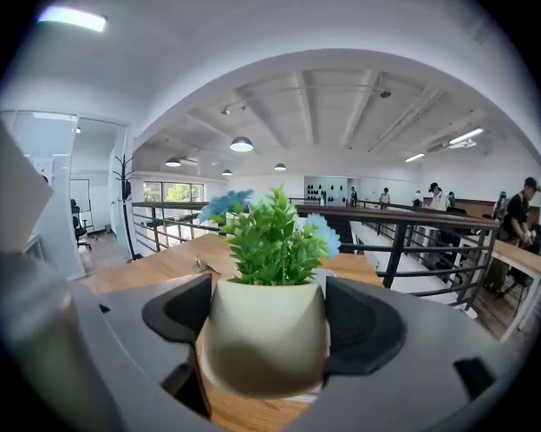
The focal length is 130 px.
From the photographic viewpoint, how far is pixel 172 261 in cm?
51.0

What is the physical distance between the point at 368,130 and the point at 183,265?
6329mm

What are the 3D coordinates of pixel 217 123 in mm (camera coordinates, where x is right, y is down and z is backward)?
(-1889, -3307, -3914)

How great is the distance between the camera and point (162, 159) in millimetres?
4723

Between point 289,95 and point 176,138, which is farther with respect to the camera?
point 176,138

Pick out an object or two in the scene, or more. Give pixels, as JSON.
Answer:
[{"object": "potted flower", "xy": [265, 330]}]

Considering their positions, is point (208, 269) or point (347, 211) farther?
point (347, 211)

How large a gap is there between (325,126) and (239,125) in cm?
335.4

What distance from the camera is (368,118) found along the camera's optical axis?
3.100m

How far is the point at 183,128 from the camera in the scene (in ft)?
12.137

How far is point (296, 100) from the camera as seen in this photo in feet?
10.220

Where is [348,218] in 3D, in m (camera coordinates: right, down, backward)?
(0.481, 0.016, -0.739)

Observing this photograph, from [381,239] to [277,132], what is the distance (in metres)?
5.548

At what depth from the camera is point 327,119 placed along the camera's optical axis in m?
3.933

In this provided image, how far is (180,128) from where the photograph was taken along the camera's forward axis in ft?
12.019

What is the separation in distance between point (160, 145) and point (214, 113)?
3323mm

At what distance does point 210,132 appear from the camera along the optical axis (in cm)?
445.0

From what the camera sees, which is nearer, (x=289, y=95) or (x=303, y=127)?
(x=289, y=95)
